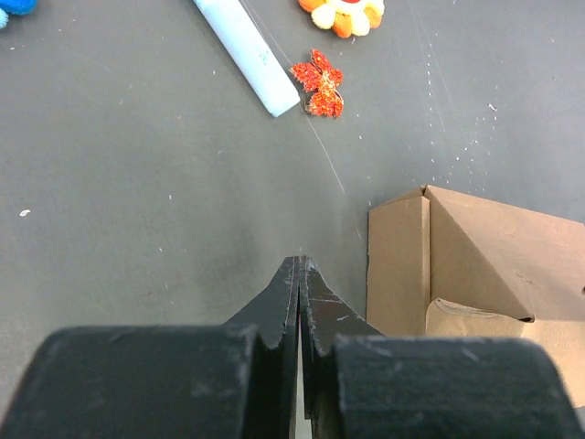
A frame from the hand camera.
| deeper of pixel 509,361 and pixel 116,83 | pixel 116,83 |
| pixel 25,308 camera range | 15.3cm |
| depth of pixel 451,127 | 30.3cm |
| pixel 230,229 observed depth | 20.1cm |
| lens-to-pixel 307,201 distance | 22.6cm |
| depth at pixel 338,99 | 24.5cm |
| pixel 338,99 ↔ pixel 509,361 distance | 23.4cm |
